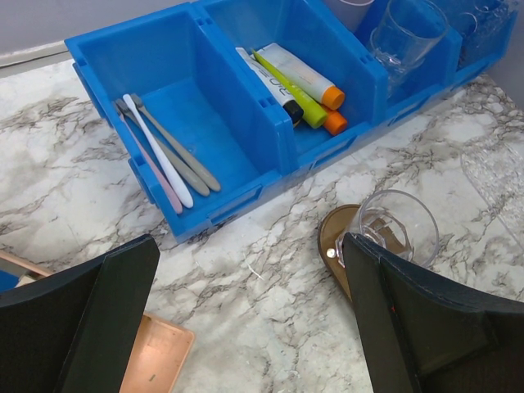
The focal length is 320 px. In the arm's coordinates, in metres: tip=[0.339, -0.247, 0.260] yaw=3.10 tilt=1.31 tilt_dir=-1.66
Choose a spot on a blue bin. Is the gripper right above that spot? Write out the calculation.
Blue bin: at (270, 132)
Going straight down, the gripper lands at: (225, 306)
Error right in the image ≈ 0.037 m
Error up in the image ≈ 0.169 m
Image right, in the arm's axes = (cos(yaw), sin(yaw)) = (cos(3.10), sin(3.10)) = (-0.999, 0.042)
Image up, in the arm's axes = (-sin(yaw), cos(yaw)) = (-0.042, -0.999)
Move = error right × image right + error up × image up = 0.037 × (-0.999, 0.042) + 0.169 × (-0.042, -0.999) = (-0.044, -0.167) m
Goal = tip + move = (0.339, -0.247) + (-0.044, -0.167) = (0.295, -0.414) m
Distance to move = √((-0.044)² + (-0.167)²) = 0.173 m
Lined up (within 0.02 m)? 0.173 ≥ 0.02, so no
